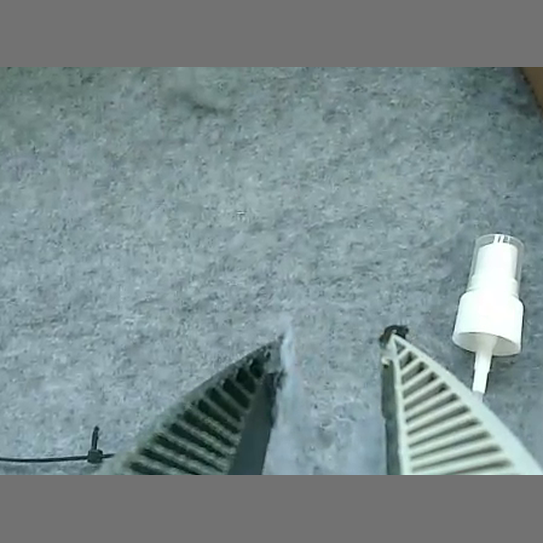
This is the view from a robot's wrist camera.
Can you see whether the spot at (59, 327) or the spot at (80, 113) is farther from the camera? The spot at (80, 113).
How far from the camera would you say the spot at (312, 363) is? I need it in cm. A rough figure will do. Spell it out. Twenty-one centimetres.
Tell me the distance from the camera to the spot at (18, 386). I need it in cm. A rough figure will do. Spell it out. Twenty-four centimetres.
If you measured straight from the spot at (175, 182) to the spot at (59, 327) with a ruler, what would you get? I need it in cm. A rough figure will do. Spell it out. Eight centimetres.
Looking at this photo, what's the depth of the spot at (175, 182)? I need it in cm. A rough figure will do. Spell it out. Twenty-six centimetres.
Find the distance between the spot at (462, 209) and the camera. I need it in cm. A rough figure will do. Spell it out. Twenty-two centimetres.
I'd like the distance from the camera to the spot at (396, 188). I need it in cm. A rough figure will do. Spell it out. Twenty-three centimetres.
